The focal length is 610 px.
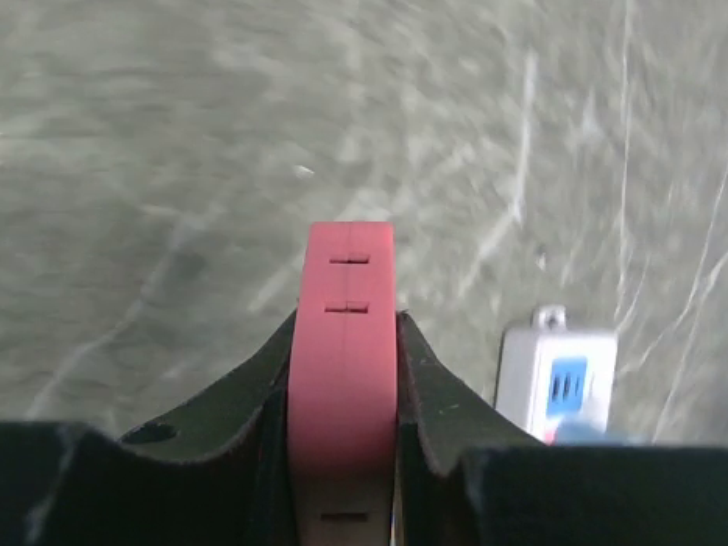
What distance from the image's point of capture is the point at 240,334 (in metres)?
0.272

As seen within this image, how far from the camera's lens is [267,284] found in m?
0.276

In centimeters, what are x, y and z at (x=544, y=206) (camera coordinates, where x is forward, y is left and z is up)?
(37.8, -11.4, 4.2)

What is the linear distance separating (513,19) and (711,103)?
24.3cm

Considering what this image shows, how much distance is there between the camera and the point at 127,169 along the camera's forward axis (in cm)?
23.6

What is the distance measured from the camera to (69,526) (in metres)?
0.032

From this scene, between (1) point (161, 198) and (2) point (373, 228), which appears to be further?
(1) point (161, 198)

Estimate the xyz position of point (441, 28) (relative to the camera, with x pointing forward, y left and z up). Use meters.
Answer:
(0.315, -0.041, 0.129)

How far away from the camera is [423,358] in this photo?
10.9cm

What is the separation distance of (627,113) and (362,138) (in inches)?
8.93

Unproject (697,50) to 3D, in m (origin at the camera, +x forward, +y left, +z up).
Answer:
(0.462, -0.262, 0.175)

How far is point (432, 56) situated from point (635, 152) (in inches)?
7.75

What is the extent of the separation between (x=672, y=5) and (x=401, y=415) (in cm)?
47.0

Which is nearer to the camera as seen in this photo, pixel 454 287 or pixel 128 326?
pixel 128 326

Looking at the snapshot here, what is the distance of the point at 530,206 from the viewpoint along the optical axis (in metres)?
0.371

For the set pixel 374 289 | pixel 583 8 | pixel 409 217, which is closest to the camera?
pixel 374 289

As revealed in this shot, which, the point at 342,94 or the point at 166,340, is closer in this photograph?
the point at 166,340

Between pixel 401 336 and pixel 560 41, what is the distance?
0.315 m

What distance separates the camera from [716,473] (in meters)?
0.033

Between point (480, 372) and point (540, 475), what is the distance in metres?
0.339

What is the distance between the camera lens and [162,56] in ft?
0.782

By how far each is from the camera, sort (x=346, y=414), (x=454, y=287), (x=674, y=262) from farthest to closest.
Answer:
1. (x=674, y=262)
2. (x=454, y=287)
3. (x=346, y=414)

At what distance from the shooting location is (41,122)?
21.8cm
